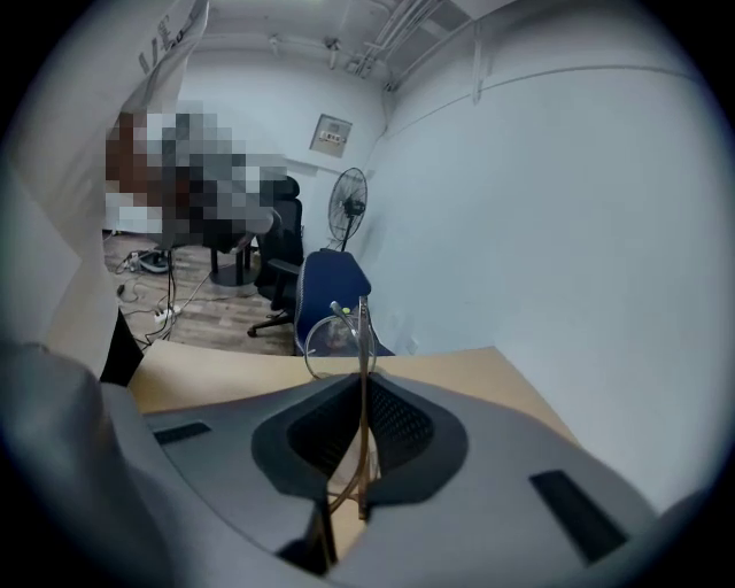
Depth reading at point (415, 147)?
1.38 m
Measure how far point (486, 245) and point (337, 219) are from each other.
1.76 m
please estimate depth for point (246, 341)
1.09 m
